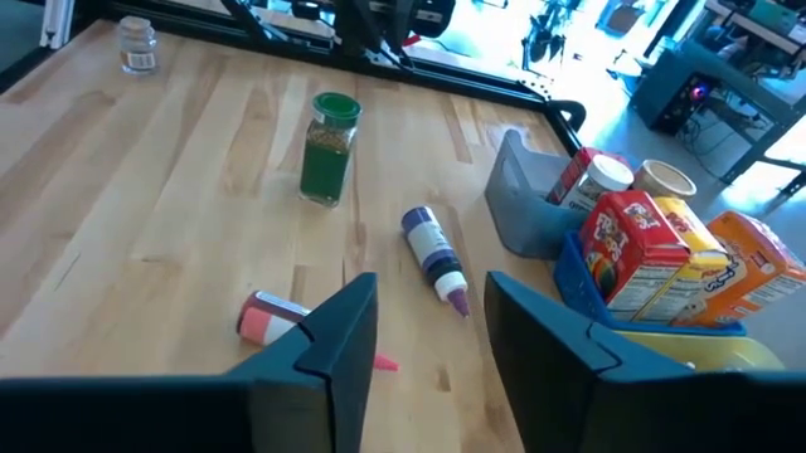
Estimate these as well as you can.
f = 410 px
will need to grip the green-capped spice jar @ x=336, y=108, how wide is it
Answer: 4.3 cm
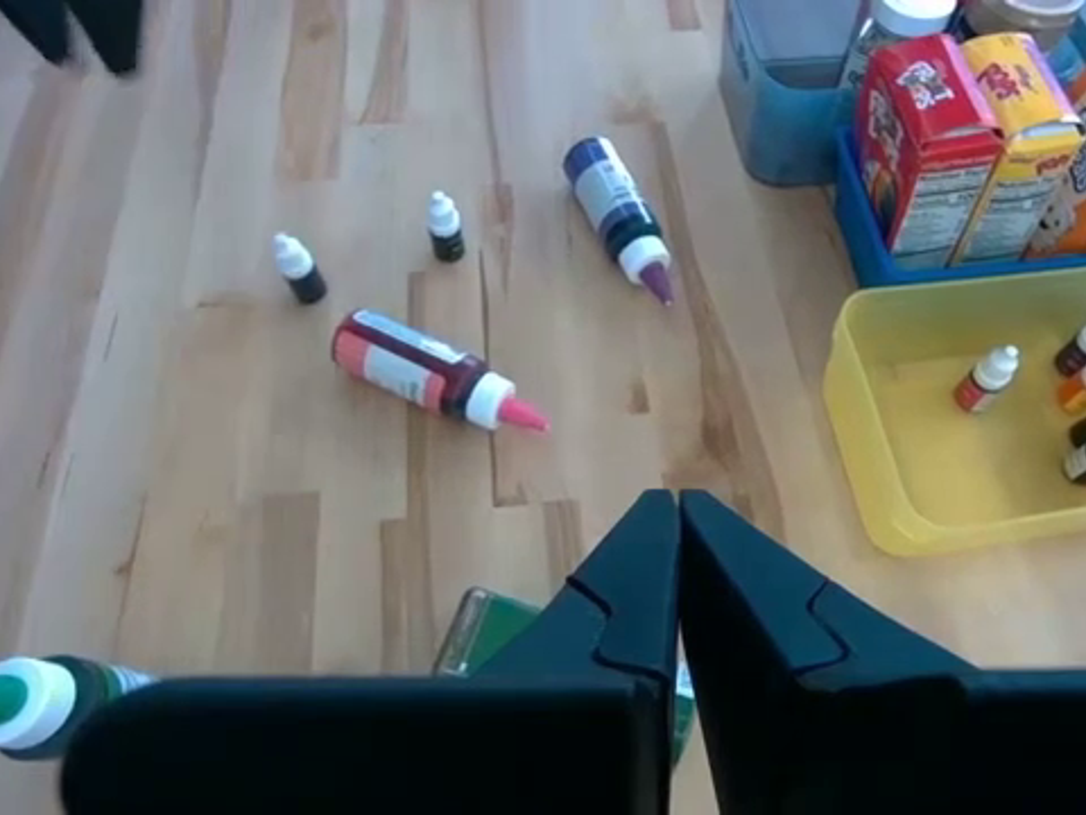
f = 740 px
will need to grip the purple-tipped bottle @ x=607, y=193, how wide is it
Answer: 3.3 cm
